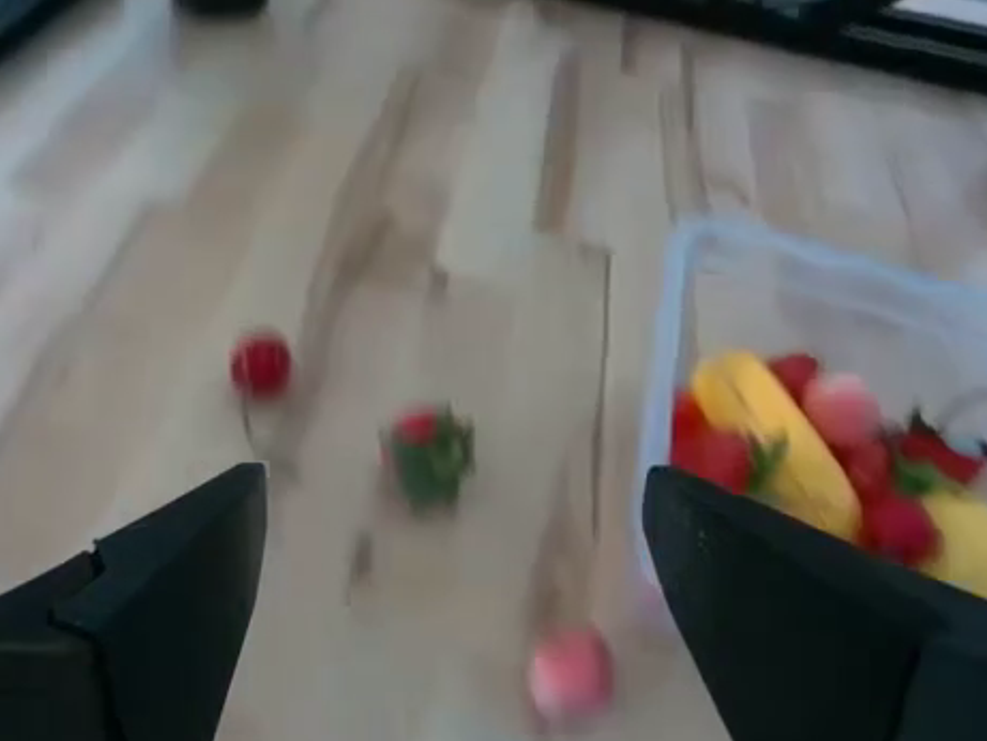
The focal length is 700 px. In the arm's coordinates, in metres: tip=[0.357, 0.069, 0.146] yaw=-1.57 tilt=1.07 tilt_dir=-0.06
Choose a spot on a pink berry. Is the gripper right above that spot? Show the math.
Pink berry: at (840, 399)
Spot straight below the gripper: (377, 732)
Error right in the image ≈ 0.167 m
Error up in the image ≈ 0.106 m
Image right, in the arm's axes = (cos(yaw), sin(yaw)) = (cos(-1.57), sin(-1.57)) = (0.001, -1.000)
Image up, in the arm's axes = (-sin(yaw), cos(yaw)) = (1.000, 0.001)
Move = error right * image right + error up * image up = 0.167 * (0.001, -1.000) + 0.106 * (1.000, 0.001) = (0.106, -0.167) m
Target = tip + move = (0.357, 0.069) + (0.106, -0.167) = (0.463, -0.098) m
Distance to move = sqrt(0.106^2 + (-0.167)^2) = 0.198 m
Lined up (within 0.02 m)? 0.198 >= 0.02, so no
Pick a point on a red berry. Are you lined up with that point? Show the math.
Red berry: at (257, 365)
Spot straight below the gripper: (377, 732)
Error right in the image ≈ -0.052 m
Error up in the image ≈ 0.122 m
Image right, in the arm's axes = (cos(yaw), sin(yaw)) = (cos(-1.57), sin(-1.57)) = (0.001, -1.000)
Image up, in the arm's axes = (-sin(yaw), cos(yaw)) = (1.000, 0.001)
Move = error right * image right + error up * image up = -0.052 * (0.001, -1.000) + 0.122 * (1.000, 0.001) = (0.122, 0.052) m
Target = tip + move = (0.357, 0.069) + (0.122, 0.052) = (0.479, 0.121) m
Distance to move = sqrt(0.122^2 + 0.052^2) = 0.133 m
Lined up (within 0.02 m)? 0.133 >= 0.02, so no
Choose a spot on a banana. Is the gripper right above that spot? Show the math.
Banana: at (739, 395)
Spot straight below the gripper: (377, 732)
Error right in the image ≈ 0.132 m
Error up in the image ≈ 0.111 m
Image right, in the arm's axes = (cos(yaw), sin(yaw)) = (cos(-1.57), sin(-1.57)) = (0.001, -1.000)
Image up, in the arm's axes = (-sin(yaw), cos(yaw)) = (1.000, 0.001)
Move = error right * image right + error up * image up = 0.132 * (0.001, -1.000) + 0.111 * (1.000, 0.001) = (0.111, -0.132) m
Target = tip + move = (0.357, 0.069) + (0.111, -0.132) = (0.468, -0.063) m
Distance to move = sqrt(0.111^2 + (-0.132)^2) = 0.172 m
Lined up (within 0.02 m)? 0.172 >= 0.02, so no
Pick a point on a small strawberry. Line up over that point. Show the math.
Small strawberry: at (900, 536)
Spot straight below the gripper: (377, 732)
Error right in the image ≈ 0.167 m
Error up in the image ≈ 0.052 m
Image right, in the arm's axes = (cos(yaw), sin(yaw)) = (cos(-1.57), sin(-1.57)) = (0.001, -1.000)
Image up, in the arm's axes = (-sin(yaw), cos(yaw)) = (1.000, 0.001)
Move = error right * image right + error up * image up = 0.167 * (0.001, -1.000) + 0.052 * (1.000, 0.001) = (0.052, -0.167) m
Target = tip + move = (0.357, 0.069) + (0.052, -0.167) = (0.409, -0.098) m
Distance to move = sqrt(0.052^2 + (-0.167)^2) = 0.175 m
Lined up before moving (within 0.02 m)? 0.175 >= 0.02, so no
